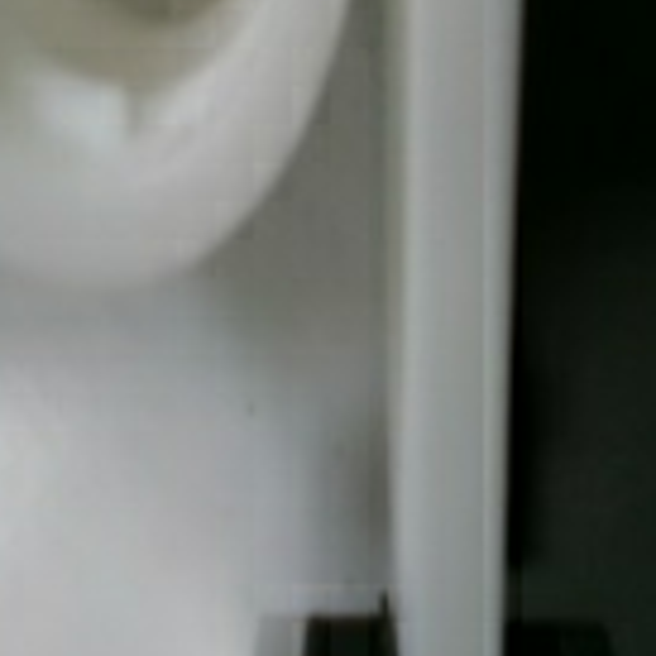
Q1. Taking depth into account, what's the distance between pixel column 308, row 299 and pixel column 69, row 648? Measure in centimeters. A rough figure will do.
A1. 4 cm

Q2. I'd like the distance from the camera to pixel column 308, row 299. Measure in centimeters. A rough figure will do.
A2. 8 cm

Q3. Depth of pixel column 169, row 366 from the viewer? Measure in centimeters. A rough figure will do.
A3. 9 cm

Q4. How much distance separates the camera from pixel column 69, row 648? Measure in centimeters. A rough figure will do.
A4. 10 cm

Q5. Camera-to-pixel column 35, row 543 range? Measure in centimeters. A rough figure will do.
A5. 9 cm

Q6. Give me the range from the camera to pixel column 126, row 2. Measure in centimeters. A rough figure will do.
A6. 8 cm

